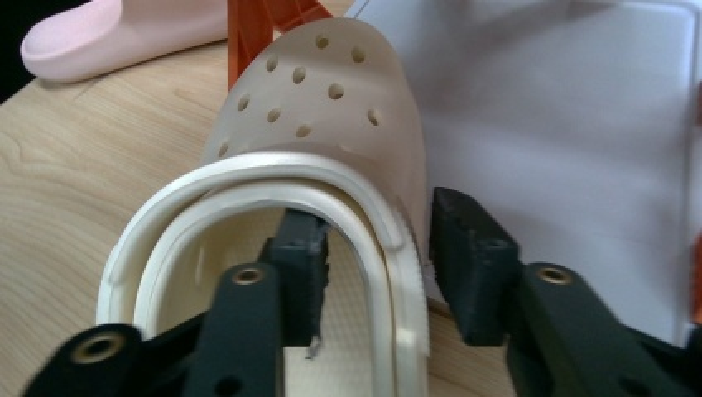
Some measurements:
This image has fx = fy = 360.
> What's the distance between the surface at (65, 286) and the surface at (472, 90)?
10.7 inches
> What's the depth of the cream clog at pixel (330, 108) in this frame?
4.3 inches
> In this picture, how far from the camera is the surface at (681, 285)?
5.8 inches
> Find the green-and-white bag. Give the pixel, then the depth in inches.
not in the image
